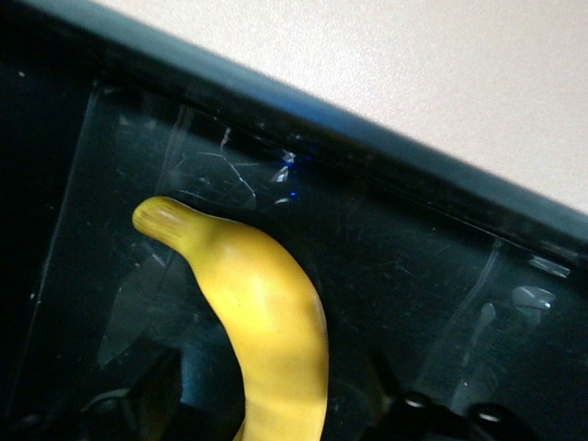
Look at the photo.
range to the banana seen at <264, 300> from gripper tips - 0.06 meters
